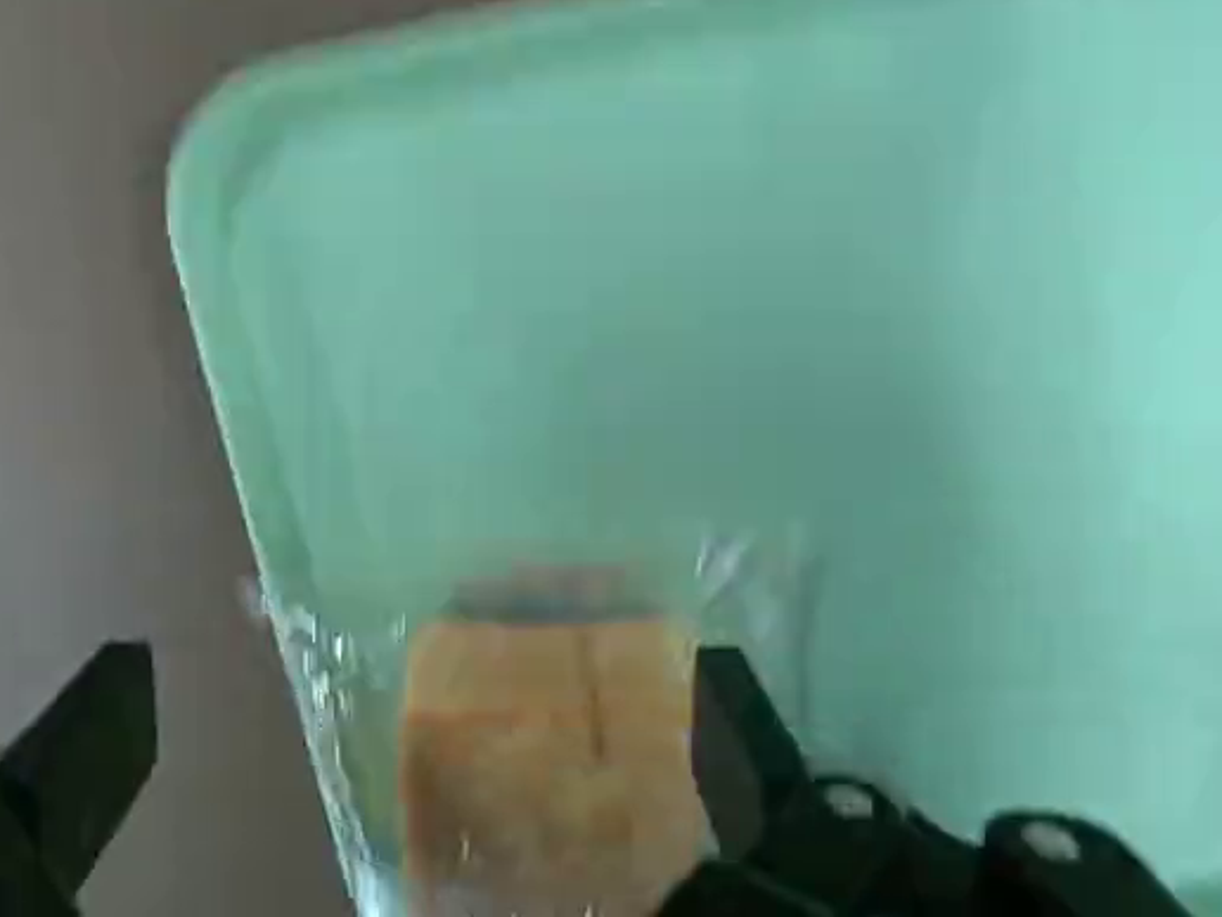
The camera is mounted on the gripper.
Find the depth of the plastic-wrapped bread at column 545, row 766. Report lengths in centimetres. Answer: 20.2 centimeters
